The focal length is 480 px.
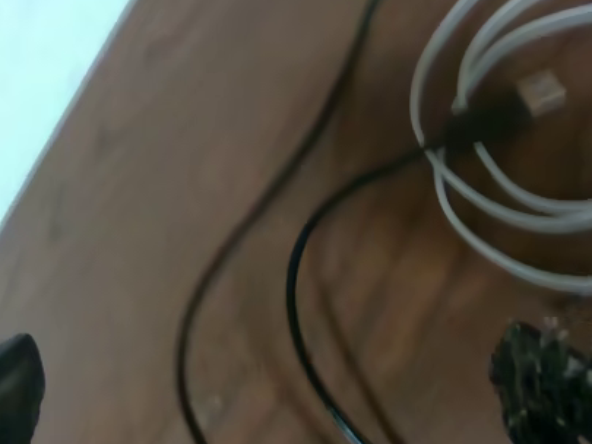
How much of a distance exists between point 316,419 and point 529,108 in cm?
14.9

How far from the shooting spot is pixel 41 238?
397mm

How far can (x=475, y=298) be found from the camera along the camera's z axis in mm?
176

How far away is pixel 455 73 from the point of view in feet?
0.64

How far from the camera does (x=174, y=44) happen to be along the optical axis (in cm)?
32.5

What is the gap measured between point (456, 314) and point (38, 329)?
332 millimetres

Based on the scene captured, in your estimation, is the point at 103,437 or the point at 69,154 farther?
the point at 69,154

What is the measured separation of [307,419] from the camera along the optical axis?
0.21m

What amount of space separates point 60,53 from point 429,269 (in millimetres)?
351

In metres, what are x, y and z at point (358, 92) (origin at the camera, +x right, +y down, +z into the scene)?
(0.029, -0.061, 0.223)

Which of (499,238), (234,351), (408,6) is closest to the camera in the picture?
(499,238)

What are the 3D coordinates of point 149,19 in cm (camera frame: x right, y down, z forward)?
(-11.3, -15.7, 35.3)

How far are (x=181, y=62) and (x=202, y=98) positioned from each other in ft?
0.14

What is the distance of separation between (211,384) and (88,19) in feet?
1.01

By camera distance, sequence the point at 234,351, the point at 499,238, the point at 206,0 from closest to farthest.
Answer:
the point at 499,238 < the point at 234,351 < the point at 206,0

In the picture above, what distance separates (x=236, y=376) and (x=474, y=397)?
0.373 ft

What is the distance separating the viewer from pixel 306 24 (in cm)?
25.1

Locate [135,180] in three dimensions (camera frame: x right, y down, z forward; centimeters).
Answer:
(-11.3, -2.9, 32.4)

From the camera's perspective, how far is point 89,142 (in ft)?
1.24

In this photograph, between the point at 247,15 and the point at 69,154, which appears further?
the point at 69,154

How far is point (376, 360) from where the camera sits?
194mm

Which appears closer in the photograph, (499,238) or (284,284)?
(499,238)

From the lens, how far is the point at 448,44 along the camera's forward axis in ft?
0.66
